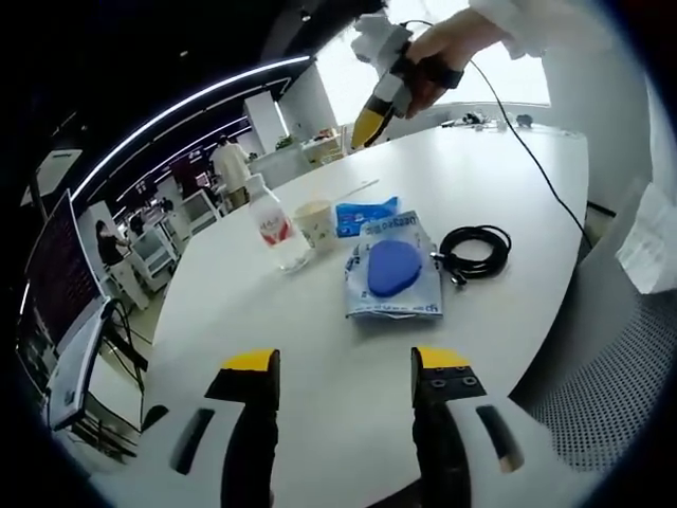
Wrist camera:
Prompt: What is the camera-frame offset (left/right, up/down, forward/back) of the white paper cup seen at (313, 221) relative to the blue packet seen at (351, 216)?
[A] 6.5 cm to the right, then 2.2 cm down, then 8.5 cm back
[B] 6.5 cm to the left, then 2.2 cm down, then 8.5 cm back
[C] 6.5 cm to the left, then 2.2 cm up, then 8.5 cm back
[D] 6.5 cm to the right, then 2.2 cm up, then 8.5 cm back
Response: [B]

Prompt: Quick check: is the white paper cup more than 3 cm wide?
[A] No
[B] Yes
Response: [B]

